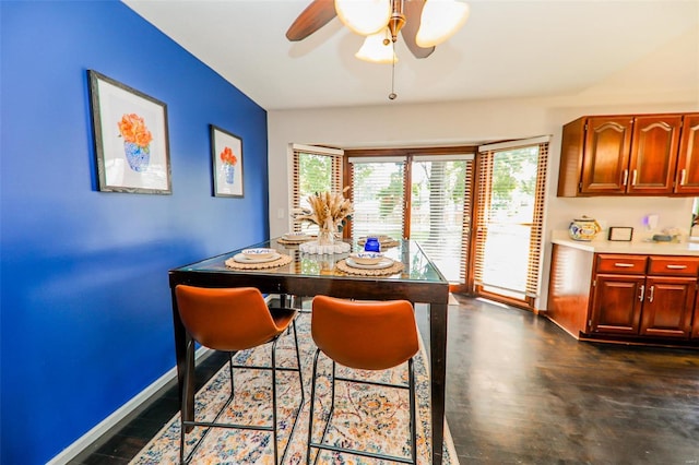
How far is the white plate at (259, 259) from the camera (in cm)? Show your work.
Edges: (231, 258), (280, 258)
Real size ≈ 27.1 cm
Apparent size = 280 − 231 = 49 px
Focal length ≈ 270 px
Depth = focal length × real size ÷ apparent size = 270 × 27.1 ÷ 49 = 149.3 cm
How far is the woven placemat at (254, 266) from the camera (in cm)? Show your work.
Edges: (224, 264), (291, 261)
Real size ≈ 36.0 cm
Apparent size = √((291 − 224)² + (264 − 261)²) = 67 px
Depth = focal length × real size ÷ apparent size = 270 × 36.0 ÷ 67 = 145.1 cm
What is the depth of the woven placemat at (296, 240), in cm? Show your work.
Edges: (277, 239), (315, 239)
Real size ≈ 32.7 cm
Apparent size = 315 − 277 = 38 px
Depth = focal length × real size ÷ apparent size = 270 × 32.7 ÷ 38 = 232.3 cm
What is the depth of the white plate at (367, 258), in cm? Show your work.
Edges: (347, 258), (383, 258)
Real size ≈ 19.2 cm
Apparent size = 383 − 347 = 36 px
Depth = focal length × real size ÷ apparent size = 270 × 19.2 ÷ 36 = 144.0 cm
